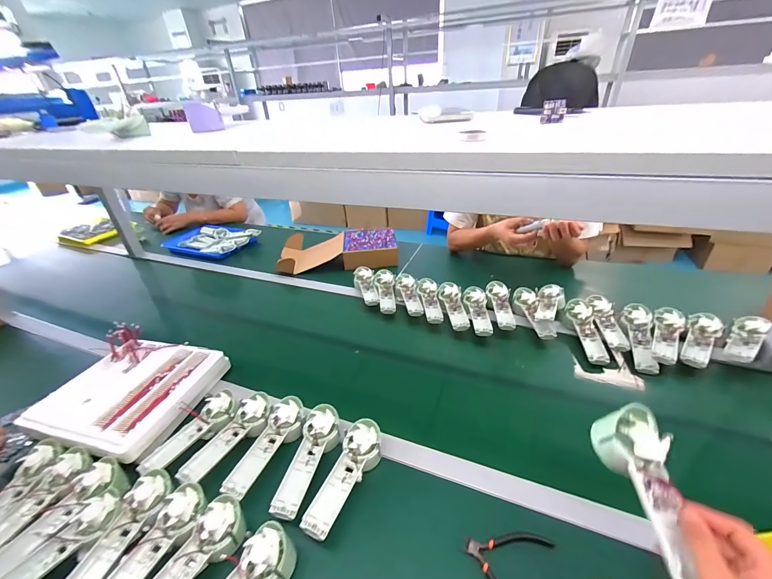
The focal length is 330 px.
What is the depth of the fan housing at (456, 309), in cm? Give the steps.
Edges: (446, 281), (461, 331)
Physical size: about 14.0 cm
Size in the image = sqrt((461 - 446)^2 + (331 - 281)^2) = 52 px
Distance = focal length * physical size / size in the image = 330 * 14.0 / 52 = 88.8 cm
